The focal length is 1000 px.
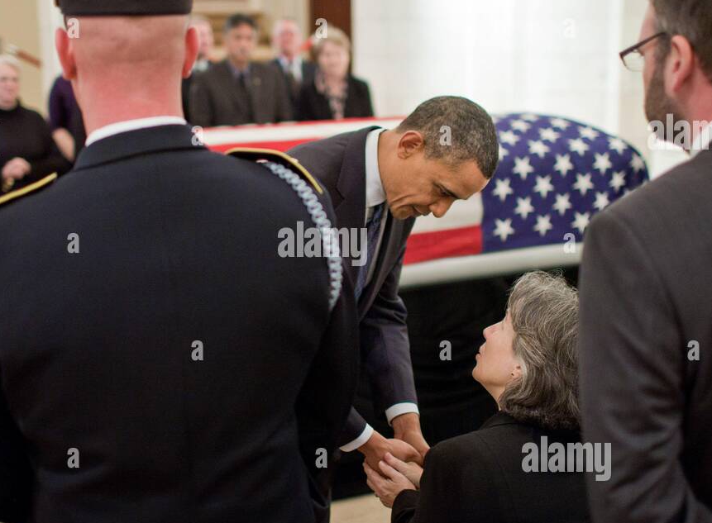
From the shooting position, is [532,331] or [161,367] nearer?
[161,367]

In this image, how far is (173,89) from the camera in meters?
1.29

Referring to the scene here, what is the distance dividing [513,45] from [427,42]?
894 mm

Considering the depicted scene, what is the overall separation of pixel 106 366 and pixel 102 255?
0.45 feet

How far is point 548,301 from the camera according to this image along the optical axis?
1.89 meters

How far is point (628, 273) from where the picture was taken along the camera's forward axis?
120 centimetres

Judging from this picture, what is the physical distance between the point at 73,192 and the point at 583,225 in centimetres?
384

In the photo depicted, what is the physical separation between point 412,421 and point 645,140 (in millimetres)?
7401

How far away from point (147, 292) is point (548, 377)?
0.85 metres

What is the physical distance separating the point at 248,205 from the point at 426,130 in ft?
3.69

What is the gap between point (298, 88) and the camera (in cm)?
755

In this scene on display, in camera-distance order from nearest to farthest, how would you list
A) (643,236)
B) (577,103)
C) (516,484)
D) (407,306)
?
(643,236) → (516,484) → (407,306) → (577,103)

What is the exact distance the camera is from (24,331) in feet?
3.92

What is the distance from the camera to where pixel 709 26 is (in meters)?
1.22

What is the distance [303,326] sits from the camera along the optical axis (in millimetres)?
1320

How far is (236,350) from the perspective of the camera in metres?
1.26

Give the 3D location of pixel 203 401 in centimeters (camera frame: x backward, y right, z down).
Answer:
(-126, -19, 18)

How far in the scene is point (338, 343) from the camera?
4.66 feet

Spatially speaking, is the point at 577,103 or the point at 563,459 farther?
the point at 577,103

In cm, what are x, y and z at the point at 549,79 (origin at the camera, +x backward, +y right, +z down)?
(-866, 166, -156)

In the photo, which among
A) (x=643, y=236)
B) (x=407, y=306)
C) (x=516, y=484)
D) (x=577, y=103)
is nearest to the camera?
(x=643, y=236)

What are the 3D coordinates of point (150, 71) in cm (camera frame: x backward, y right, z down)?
(-126, -26, -24)

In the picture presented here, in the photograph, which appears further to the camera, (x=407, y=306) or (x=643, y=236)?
(x=407, y=306)
